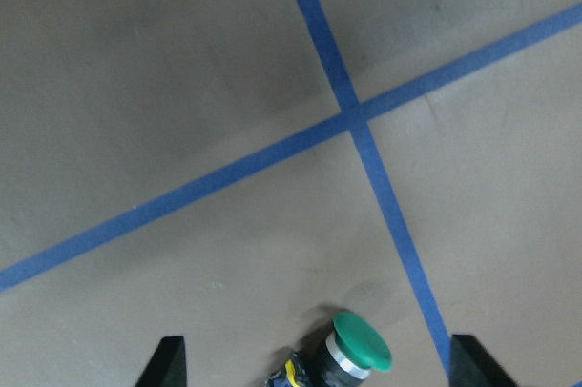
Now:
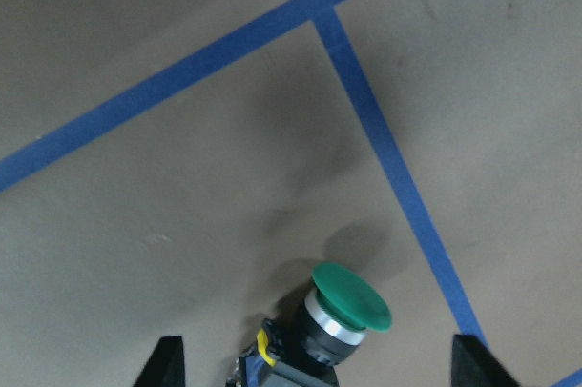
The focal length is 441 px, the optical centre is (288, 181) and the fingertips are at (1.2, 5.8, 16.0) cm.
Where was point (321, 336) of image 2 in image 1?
[337, 371]
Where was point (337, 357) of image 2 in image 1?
out of view
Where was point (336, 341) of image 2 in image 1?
[348, 375]
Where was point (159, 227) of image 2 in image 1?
[217, 277]
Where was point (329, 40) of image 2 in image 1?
[361, 146]
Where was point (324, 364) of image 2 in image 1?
out of view
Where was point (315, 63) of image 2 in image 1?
[349, 162]
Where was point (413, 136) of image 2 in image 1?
[419, 219]
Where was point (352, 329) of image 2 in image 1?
[361, 367]
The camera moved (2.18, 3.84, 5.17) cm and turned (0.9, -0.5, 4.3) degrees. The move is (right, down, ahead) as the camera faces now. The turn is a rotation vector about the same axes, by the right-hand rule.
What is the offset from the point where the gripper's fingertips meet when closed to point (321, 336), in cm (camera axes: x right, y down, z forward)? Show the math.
In image 1: (337, 371)
Lens distortion: small
With the camera's turn undone = (337, 371) rotated by (-0.9, 0.5, -4.3) degrees = (356, 375)
Parallax in y = 375 - 336 = 39 px
Pixels from centre = 375 - 181 = 194 px
Depth = (focal length * move down - pixels from centre * move ahead) / parallax = (441 * 3.84 - 194 * 5.17) / 39 = (1693.44 - 1002.98) / 39 = 690.46 / 39 = 17.7 cm
Right of the camera = (x - centre x) * depth / focal length = (321 - 288) * 17.7 / 441 = 1.3 cm
Down from the camera = (y - centre y) * depth / focal length = (336 - 181) * 17.7 / 441 = 6.2 cm
From the fingertips = (right, down, depth) - fingertips = (1.3, 6.2, 17.7) - (1.2, 5.8, 16.0) = (0.1, 0.4, 1.7) cm
Between the fingers? no
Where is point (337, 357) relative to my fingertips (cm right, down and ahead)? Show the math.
In image 1: out of view, so can't triangulate
Depth by eye ≈ 17.9 cm
Right of the camera = (x - centre x) * depth / focal length = (337 - 288) * 17.9 / 441 = 2.0 cm
Down from the camera = (y - centre y) * depth / focal length = (357 - 181) * 17.9 / 441 = 7.1 cm
From the fingertips = (right, down, depth) - fingertips = (2.0, 7.1, 17.9) - (1.2, 5.8, 16.0) = (0.8, 1.3, 1.9) cm
Between the fingers? no
